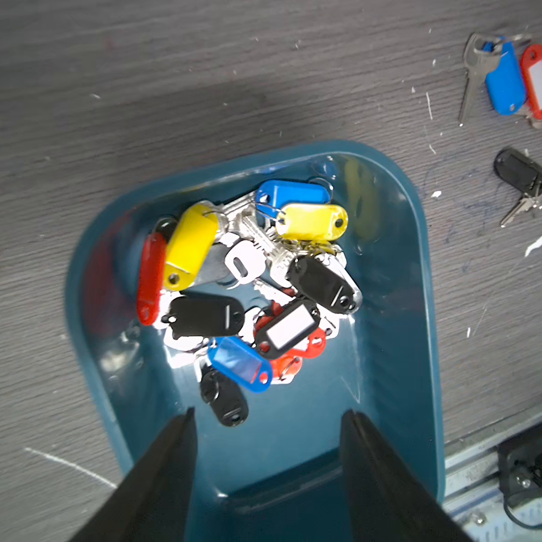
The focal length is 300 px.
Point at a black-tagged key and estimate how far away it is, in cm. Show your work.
Location: (316, 283)
Opposite edges: (313, 300), (333, 272)
Apparent size = √((333 - 313)² + (300 - 272)²) = 34 px
Actual size ≈ 2.2 cm
Distance = focal length × actual size / apparent size = 300 × 2.2 / 34 = 19.4 cm
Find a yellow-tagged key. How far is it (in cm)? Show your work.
Location: (305, 221)
Opposite edges: (311, 240), (312, 204)
Apparent size = √((312 - 311)² + (240 - 204)²) = 36 px
Actual size ≈ 2.1 cm
Distance = focal length × actual size / apparent size = 300 × 2.1 / 36 = 17.5 cm
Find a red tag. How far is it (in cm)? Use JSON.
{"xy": [536, 61], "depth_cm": 21.2}
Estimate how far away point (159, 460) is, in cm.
7.1
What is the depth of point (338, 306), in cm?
20.3
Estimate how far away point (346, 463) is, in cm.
9.3
